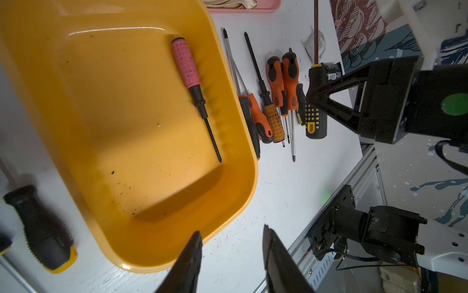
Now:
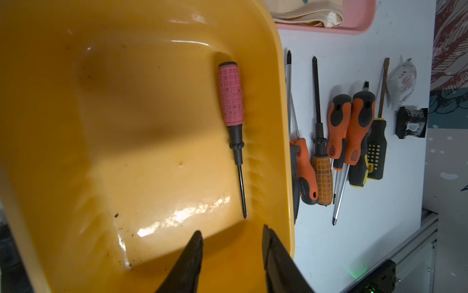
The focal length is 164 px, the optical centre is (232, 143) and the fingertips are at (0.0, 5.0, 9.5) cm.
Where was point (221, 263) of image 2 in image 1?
[207, 200]
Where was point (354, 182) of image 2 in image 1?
[299, 122]
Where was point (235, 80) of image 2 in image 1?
[186, 50]
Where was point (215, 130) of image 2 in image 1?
[180, 95]
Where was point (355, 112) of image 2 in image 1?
[285, 68]
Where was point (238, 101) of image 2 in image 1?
[192, 66]
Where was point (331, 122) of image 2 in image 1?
[270, 79]
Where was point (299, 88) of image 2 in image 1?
[239, 57]
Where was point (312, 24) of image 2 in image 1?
[236, 7]
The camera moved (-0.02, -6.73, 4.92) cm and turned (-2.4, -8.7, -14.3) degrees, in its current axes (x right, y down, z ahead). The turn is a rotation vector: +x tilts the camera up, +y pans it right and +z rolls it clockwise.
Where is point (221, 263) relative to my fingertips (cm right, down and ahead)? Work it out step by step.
Match in image 1: (207, 200)
Lens distortion: small
With the camera's turn undone = (207, 200) rotated by (2.4, 8.7, 14.3) degrees = (220, 187)
Disparity in y = 187 − 263 = -76 px
Pixels from centre = 187 − 143 = 44 px
Depth = (focal length × move down − pixels from centre × move ahead) / disparity = (164 × (-6.73) − 44 × 4.92) / (-76) = (-1103.72 − 216.48) / (-76) = -1320.2 / (-76) = 17.4 cm
Right of the camera ≈ -1.2 cm
Down from the camera ≈ 11.9 cm
From the fingertips = (right, down, depth) − fingertips = (-1.2, 11.9, 17.4) − (0.0, 5.0, 9.5) = (-1.2, 6.9, 7.9) cm
Between the fingers? no
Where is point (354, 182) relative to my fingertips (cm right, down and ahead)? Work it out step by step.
Match in image 1: (299, 122)
Lens distortion: small, but non-square pixels can throw off triangulation
Depth by eye ≈ 25.4 cm
Right of the camera ≈ 18.8 cm
Down from the camera ≈ 5.6 cm
From the fingertips = (right, down, depth) − fingertips = (18.8, 5.6, 25.4) − (0.0, 5.0, 9.5) = (18.8, 0.6, 15.9) cm
Between the fingers? no
